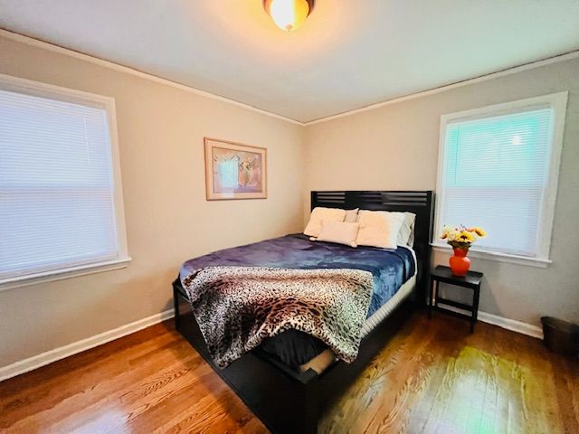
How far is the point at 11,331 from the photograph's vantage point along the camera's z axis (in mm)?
1762

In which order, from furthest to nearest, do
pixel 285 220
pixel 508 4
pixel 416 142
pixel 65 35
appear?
pixel 285 220 > pixel 416 142 > pixel 65 35 > pixel 508 4

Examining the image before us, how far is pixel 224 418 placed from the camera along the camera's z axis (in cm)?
142

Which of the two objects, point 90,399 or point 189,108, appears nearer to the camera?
point 90,399

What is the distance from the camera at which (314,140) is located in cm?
381

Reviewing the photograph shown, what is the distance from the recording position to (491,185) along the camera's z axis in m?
2.37

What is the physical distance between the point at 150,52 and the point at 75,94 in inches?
27.0

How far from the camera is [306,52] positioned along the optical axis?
190 centimetres

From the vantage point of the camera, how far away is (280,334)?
3.96 feet

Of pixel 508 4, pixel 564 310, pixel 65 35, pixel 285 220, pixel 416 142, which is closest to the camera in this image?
pixel 508 4

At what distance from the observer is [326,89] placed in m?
2.61

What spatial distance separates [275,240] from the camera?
3061mm

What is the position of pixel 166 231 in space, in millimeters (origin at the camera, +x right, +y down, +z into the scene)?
(-1278, 146, 2492)

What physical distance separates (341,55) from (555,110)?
1857mm

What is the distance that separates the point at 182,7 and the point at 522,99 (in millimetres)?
2825

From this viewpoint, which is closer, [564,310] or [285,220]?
[564,310]

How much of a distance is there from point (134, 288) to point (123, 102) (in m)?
1.73

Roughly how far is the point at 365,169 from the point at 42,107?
128 inches

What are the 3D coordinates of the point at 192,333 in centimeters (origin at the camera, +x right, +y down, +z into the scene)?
(-83, 99, 204)

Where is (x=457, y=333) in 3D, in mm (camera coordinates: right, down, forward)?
(1589, 1101, 2264)

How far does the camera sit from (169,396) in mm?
1567

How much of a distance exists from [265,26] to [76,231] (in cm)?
217

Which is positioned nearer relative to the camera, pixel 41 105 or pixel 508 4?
pixel 508 4
